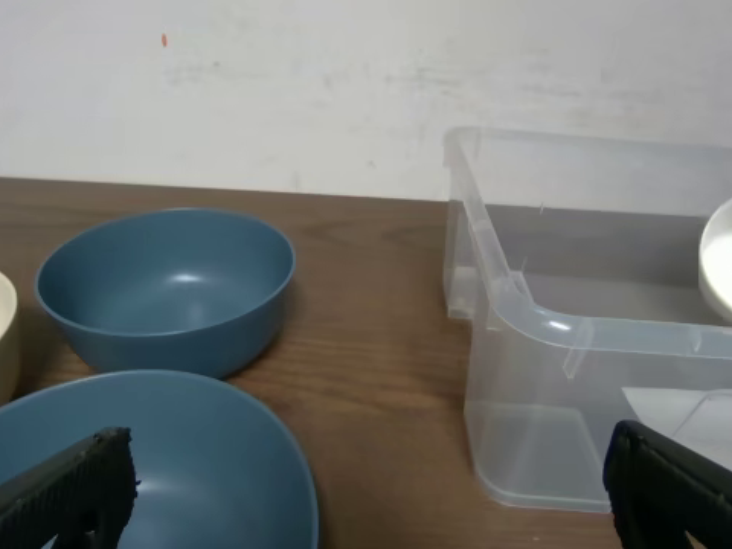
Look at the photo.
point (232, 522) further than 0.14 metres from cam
yes

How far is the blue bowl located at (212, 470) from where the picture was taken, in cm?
25.6 centimetres

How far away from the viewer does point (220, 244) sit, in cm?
40.3 centimetres

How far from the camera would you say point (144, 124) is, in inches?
22.1 inches

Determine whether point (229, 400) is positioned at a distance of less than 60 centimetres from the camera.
yes

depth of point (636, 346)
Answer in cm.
18.8 centimetres

